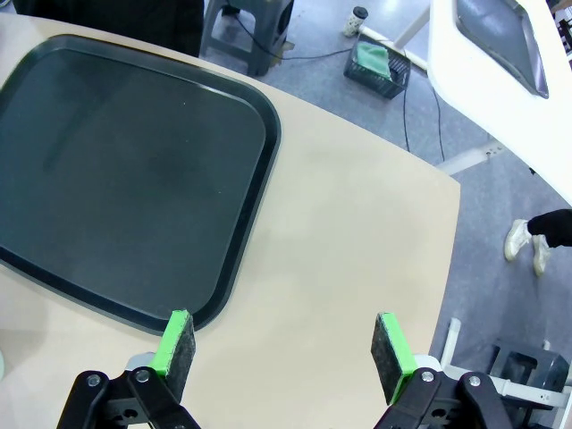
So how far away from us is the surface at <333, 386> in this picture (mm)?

Around 310 millimetres.

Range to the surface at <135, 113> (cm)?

Around 29.9 centimetres.

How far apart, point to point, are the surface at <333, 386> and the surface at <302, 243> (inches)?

Around 6.2 inches.

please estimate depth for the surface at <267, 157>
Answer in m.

Around 0.321 metres.

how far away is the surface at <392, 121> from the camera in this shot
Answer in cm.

Around 143.3 centimetres.

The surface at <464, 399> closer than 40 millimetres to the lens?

No.

